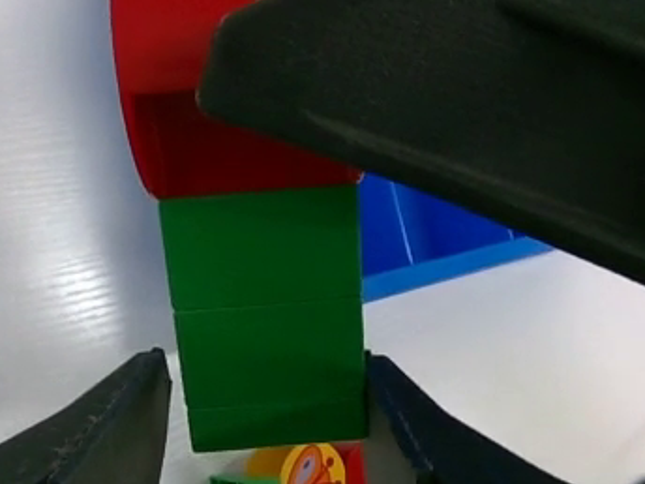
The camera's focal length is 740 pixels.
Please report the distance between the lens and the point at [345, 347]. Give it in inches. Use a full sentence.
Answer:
Relative to the camera, the point at [345, 347] sits at a depth of 5.0 inches.
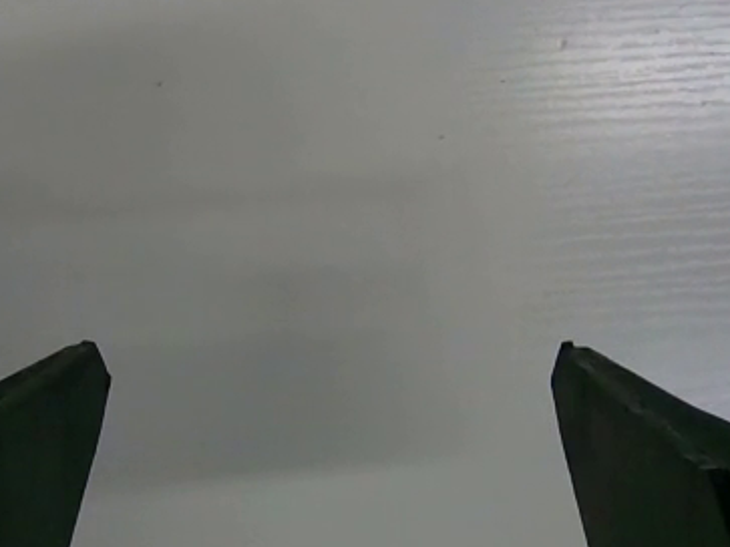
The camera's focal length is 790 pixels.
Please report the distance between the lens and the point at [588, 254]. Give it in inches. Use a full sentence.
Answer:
Relative to the camera, the point at [588, 254] sits at a depth of 9.3 inches.
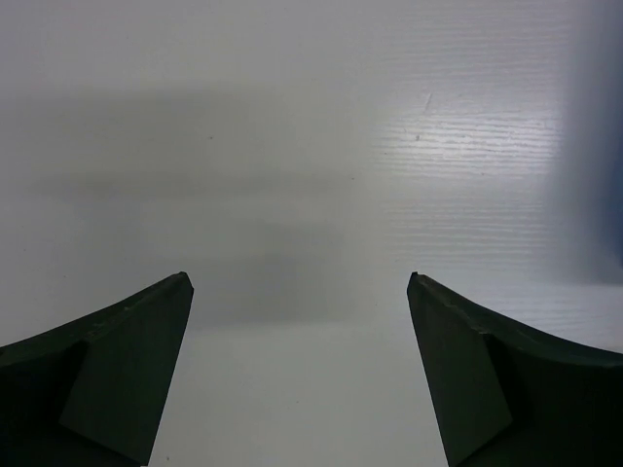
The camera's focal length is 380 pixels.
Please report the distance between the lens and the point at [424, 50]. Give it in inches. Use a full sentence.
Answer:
Relative to the camera, the point at [424, 50] sits at a depth of 8.1 inches.
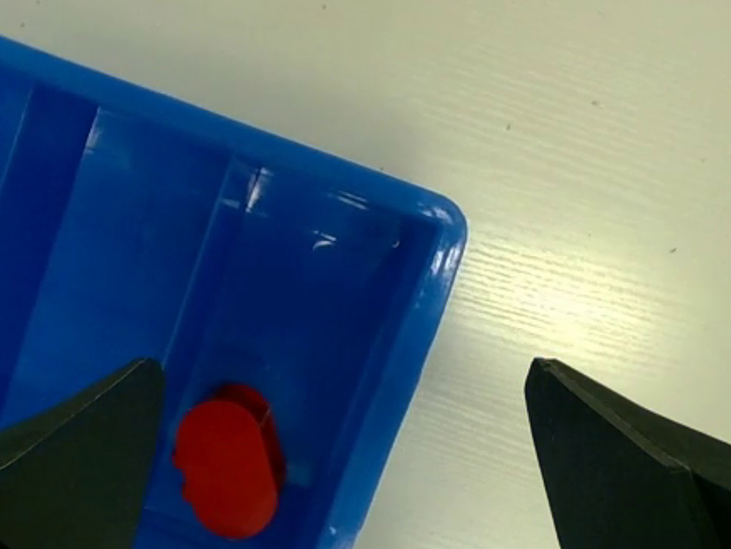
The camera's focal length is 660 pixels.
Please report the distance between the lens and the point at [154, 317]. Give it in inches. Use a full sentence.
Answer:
Relative to the camera, the point at [154, 317] sits at a depth of 12.4 inches.
